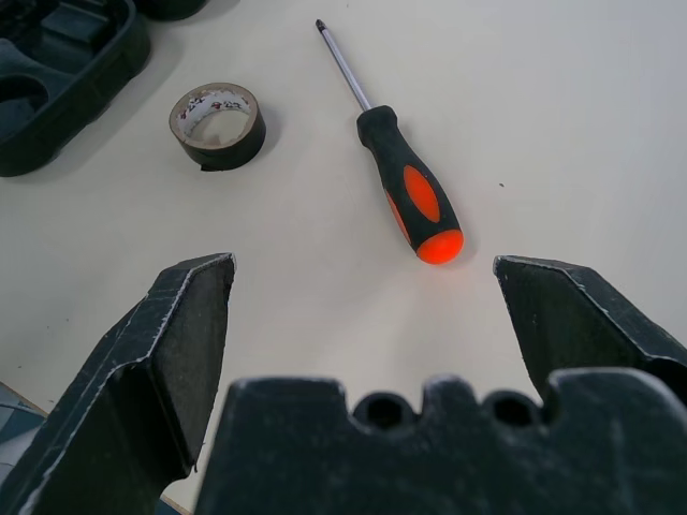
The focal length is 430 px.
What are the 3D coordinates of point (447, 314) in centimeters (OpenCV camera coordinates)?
(5.1, 2.8, 19.9)

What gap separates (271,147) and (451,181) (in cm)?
10.5

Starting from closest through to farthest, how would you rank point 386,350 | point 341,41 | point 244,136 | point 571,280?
point 571,280 < point 386,350 < point 244,136 < point 341,41

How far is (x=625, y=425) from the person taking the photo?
4.6 centimetres

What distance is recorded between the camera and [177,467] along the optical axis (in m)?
0.067

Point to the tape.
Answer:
(218, 124)

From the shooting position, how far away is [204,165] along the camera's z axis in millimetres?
248

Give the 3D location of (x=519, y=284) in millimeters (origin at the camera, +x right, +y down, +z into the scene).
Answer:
(39, 6, 93)

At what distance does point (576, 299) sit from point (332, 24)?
27.5 cm

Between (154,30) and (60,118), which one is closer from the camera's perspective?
(60,118)

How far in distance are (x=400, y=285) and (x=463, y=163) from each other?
7.9 cm

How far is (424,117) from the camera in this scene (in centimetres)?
24.8

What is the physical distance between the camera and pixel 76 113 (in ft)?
0.830

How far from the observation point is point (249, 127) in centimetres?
23.5

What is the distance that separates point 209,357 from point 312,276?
13.4 cm

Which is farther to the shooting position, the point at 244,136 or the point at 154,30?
the point at 154,30

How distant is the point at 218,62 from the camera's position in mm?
282

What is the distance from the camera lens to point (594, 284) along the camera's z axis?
72 mm
